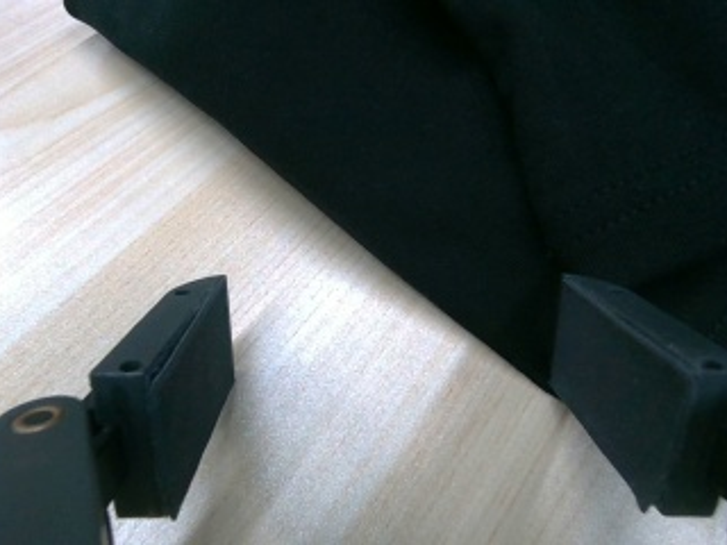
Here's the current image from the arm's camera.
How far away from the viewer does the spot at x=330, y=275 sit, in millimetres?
approximately 131 mm
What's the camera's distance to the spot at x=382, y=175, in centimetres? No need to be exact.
approximately 13 cm
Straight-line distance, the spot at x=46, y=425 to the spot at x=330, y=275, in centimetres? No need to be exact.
approximately 8 cm
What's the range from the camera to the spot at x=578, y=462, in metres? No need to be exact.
approximately 0.11 m
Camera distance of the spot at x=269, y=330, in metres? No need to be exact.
approximately 0.12 m
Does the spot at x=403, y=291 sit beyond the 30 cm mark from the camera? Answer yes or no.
no
